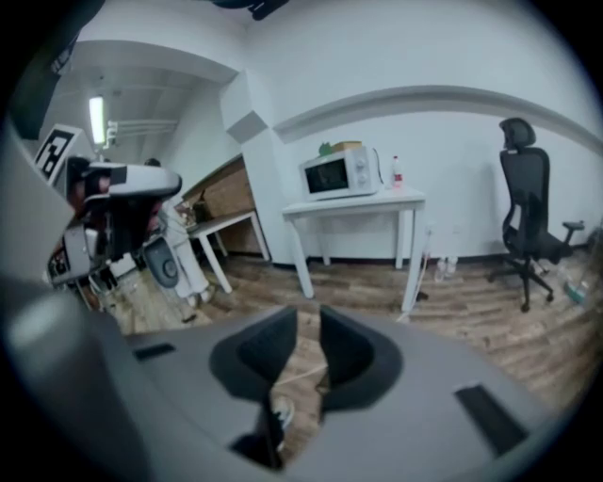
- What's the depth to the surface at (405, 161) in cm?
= 84.7
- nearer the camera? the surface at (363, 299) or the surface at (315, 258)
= surface at (363, 299)
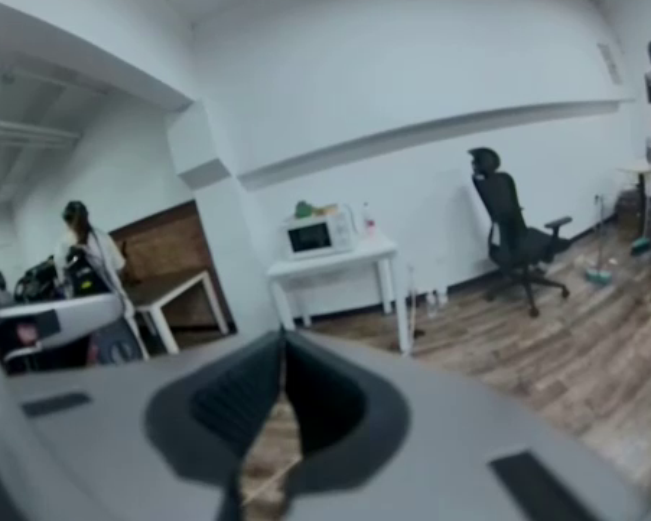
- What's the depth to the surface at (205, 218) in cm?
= 144.5
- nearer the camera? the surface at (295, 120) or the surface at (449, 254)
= surface at (295, 120)
